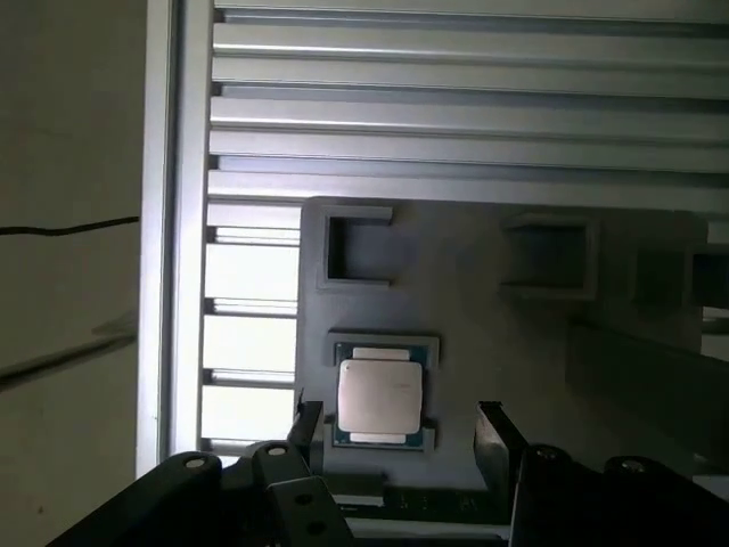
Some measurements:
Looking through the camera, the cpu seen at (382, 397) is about 22.8 cm away.
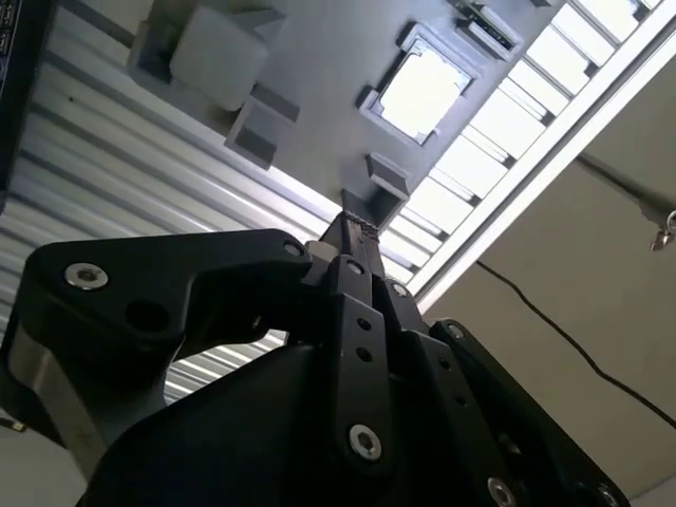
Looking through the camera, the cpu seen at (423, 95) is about 27.7 cm away.
